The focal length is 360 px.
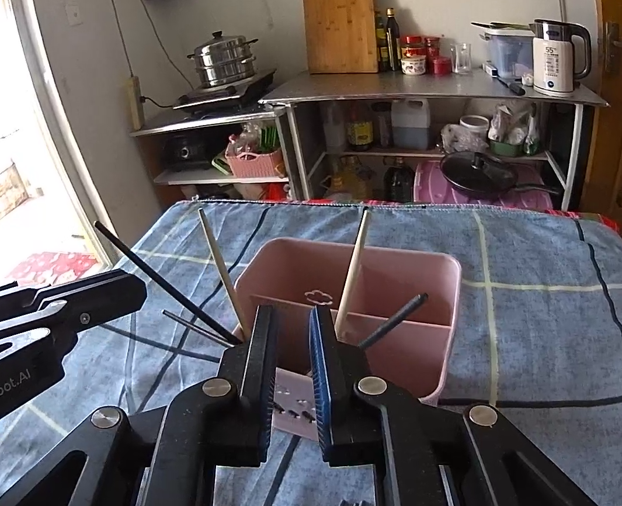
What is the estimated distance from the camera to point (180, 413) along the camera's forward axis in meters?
0.070

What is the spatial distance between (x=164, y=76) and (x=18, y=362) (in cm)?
176.2

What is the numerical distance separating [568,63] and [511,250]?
847 mm

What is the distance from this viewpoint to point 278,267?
28.5 centimetres

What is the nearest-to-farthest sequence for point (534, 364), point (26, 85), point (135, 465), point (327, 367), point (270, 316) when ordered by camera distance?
point (135, 465) → point (327, 367) → point (270, 316) → point (534, 364) → point (26, 85)

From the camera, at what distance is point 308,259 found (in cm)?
28.2

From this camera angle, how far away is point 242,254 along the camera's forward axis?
0.513 m

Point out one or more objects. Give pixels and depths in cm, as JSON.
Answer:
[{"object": "pink divided utensil holder", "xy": [416, 279], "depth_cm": 25.2}]

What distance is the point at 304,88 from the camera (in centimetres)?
123.8

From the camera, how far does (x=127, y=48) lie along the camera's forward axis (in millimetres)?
1232

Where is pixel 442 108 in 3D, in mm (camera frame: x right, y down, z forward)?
(575, -610, 1387)

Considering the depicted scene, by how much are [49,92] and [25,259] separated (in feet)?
5.337

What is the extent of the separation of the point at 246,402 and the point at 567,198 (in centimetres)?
137.9

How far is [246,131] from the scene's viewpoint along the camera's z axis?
1.355 metres

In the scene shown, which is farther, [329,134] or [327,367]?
[329,134]

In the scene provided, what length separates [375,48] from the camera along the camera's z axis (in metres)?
1.272

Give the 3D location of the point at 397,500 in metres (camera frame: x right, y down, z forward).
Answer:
(0.015, 0.043, 0.050)
